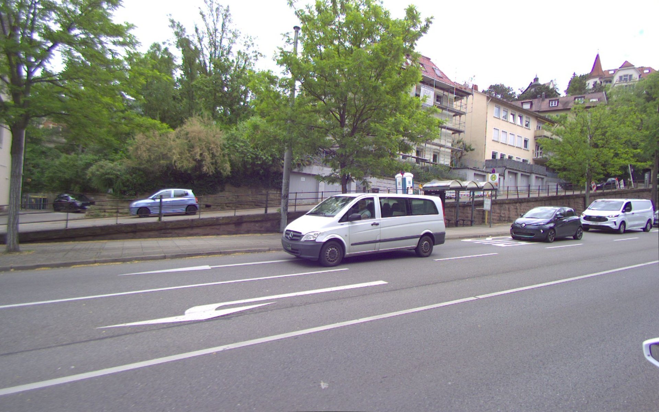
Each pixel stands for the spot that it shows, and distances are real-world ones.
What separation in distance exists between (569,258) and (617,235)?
10.1m

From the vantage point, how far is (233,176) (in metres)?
23.3

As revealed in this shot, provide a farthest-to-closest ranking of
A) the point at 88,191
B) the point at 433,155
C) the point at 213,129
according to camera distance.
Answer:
1. the point at 433,155
2. the point at 88,191
3. the point at 213,129

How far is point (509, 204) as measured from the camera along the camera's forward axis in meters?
25.6

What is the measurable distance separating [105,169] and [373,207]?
17.1 meters

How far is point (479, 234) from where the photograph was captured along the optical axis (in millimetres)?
16728

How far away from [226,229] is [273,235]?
242cm

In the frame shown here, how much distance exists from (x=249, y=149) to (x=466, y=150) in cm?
3251

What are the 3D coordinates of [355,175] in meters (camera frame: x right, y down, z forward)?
(1.02, -1.40, 14.94)

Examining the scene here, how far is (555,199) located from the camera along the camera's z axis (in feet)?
95.7

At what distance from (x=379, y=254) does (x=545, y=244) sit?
7553 mm

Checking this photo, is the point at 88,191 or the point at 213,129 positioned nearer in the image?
the point at 213,129

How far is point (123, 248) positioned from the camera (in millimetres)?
9903

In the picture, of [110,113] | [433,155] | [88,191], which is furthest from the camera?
[433,155]

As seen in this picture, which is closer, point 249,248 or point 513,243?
point 249,248

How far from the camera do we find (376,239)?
30.8 feet

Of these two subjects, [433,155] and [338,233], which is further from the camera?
[433,155]

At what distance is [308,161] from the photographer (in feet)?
86.3

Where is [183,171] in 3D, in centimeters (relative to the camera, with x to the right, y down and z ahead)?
(-974, -232, 2209)

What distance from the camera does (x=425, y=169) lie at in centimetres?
3472

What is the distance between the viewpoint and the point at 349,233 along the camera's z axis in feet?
29.1

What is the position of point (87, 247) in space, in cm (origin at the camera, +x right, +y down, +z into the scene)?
(-727, 110, 1004)

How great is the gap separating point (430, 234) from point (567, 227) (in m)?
9.67
